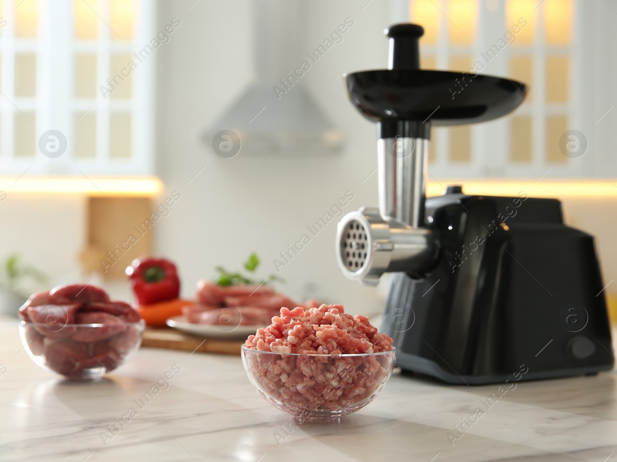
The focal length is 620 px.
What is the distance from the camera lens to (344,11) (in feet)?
9.27

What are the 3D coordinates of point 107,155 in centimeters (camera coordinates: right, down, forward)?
(-82, -31, 254)

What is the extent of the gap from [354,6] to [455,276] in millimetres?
2269

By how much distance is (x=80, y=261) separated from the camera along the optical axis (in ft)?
9.12

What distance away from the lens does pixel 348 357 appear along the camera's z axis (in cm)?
60

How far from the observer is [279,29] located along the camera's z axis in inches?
109

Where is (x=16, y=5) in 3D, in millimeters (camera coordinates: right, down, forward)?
(-1208, -934, 2578)

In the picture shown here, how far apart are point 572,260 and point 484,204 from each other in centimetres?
16

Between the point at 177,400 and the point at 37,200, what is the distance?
2.40 meters

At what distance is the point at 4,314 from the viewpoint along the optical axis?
2541mm

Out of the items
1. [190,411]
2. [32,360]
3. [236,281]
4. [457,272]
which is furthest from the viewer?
[236,281]

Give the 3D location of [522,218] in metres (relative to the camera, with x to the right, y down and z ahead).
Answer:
(0.31, -0.02, 0.89)

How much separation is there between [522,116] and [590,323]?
5.42 feet

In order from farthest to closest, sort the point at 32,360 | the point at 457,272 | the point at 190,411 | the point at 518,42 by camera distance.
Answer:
the point at 518,42
the point at 32,360
the point at 457,272
the point at 190,411

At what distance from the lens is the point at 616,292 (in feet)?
8.62

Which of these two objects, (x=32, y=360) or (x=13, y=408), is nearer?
(x=13, y=408)

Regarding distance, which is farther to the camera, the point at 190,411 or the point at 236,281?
the point at 236,281

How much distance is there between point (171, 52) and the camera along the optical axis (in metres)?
2.85

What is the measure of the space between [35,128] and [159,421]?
223cm

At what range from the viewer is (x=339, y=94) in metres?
2.83

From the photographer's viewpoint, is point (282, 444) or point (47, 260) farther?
point (47, 260)

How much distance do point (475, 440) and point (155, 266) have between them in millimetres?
1170

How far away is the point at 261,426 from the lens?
60cm
